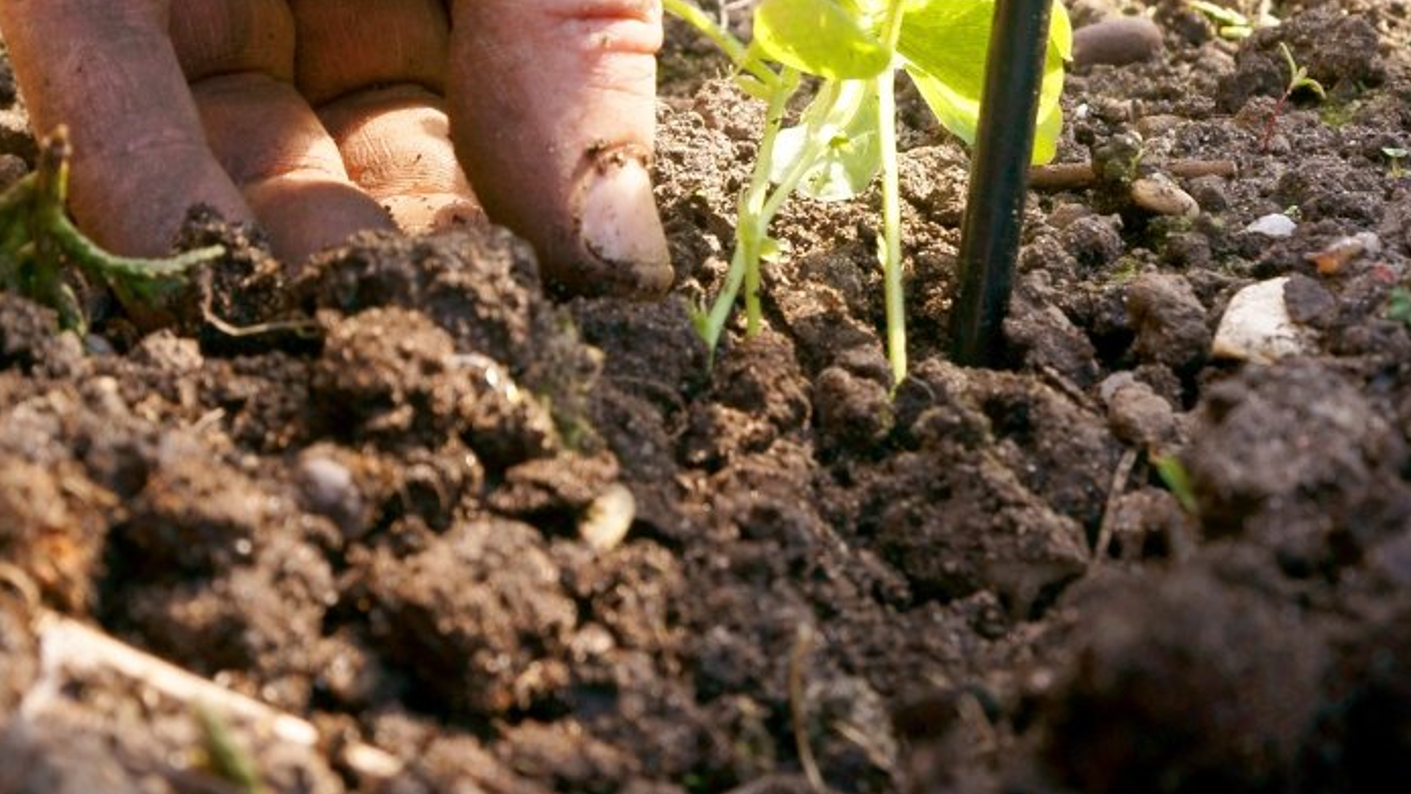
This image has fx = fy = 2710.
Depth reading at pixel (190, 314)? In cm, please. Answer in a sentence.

Pixel (190, 314) sits 34.3 cm from the camera.

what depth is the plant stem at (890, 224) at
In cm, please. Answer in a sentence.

In this image, the depth of the plant stem at (890, 224) is roughly 36.7 cm.

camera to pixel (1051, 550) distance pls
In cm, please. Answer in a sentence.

Seen from the camera, pixel (1051, 550) lies at a depth of 32.4 cm.

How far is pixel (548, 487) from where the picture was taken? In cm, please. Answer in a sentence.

Pixel (548, 487) has a depth from the camera of 32.2 cm.

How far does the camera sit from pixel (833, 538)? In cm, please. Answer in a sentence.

In this image, the depth of pixel (833, 538) is roughly 33.1 cm.

